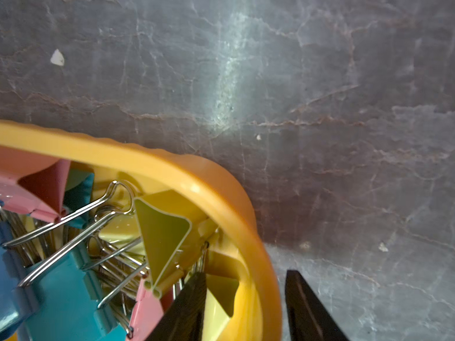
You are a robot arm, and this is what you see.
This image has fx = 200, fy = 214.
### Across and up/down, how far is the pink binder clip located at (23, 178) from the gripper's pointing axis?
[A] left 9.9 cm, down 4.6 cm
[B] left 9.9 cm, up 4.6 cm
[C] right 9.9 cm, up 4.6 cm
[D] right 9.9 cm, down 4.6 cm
B

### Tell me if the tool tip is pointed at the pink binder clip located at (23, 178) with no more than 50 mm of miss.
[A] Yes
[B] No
B

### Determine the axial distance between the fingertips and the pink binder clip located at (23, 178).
1.4 cm

